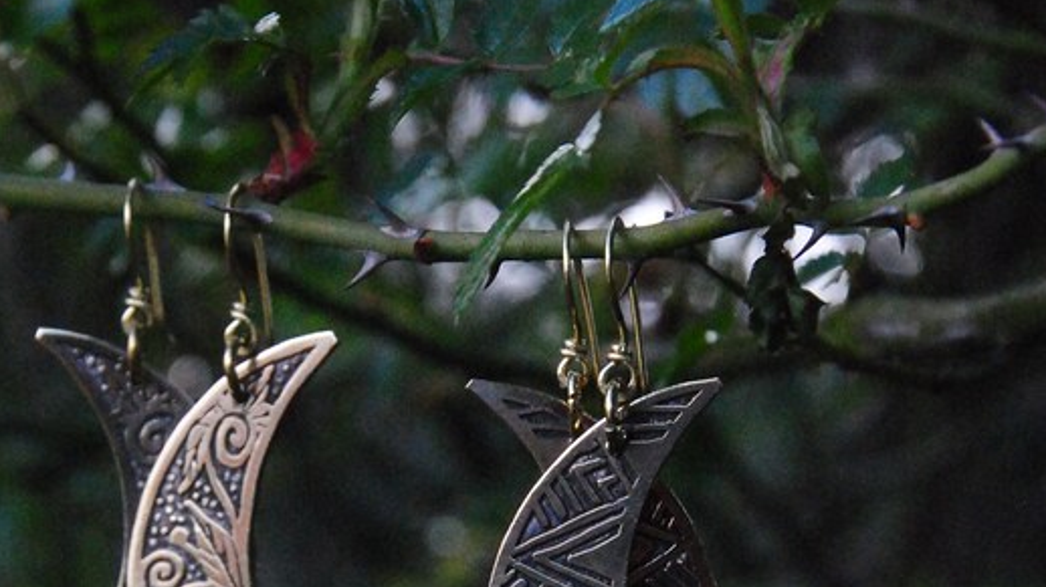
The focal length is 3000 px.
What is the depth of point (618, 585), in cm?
25.7
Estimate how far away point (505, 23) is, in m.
0.271
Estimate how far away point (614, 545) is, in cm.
25.8
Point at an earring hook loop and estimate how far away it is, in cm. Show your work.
Pixel: (241, 309)
Opposite edges: (241, 180), (243, 398)
Apparent size = √((243 - 241)² + (398 - 180)²) = 218 px
Real size ≈ 2.0 cm
Distance = focal length × real size / apparent size = 3000 × 2.0 / 218 = 27.5 cm
